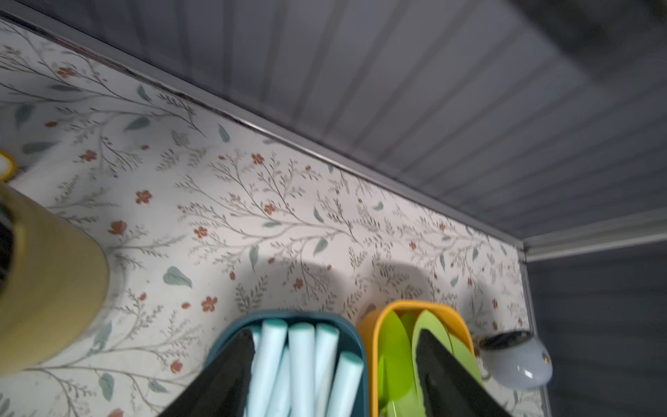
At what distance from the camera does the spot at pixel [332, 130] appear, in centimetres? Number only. 40.2
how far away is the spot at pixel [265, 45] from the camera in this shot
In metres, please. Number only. 0.299
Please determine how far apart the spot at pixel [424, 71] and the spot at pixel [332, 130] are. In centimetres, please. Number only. 16.5
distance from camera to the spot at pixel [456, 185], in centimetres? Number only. 46.7
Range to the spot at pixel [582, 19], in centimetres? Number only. 22.2
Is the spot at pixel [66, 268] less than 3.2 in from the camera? no
